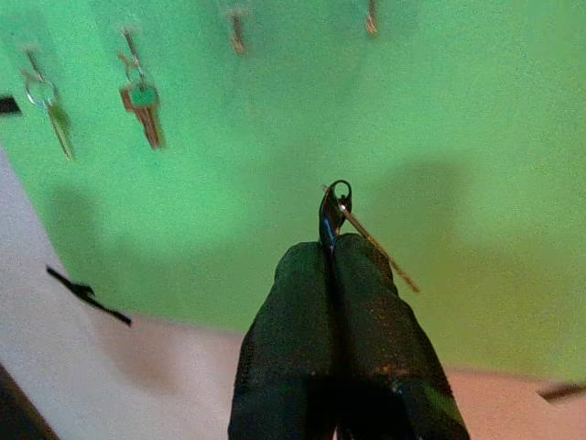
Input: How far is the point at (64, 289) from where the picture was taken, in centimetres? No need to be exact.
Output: about 48 centimeters
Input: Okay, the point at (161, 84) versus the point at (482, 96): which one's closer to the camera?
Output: the point at (482, 96)
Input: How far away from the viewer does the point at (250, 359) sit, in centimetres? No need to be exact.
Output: about 6 centimeters
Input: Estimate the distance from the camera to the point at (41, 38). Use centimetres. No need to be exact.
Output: about 29 centimeters
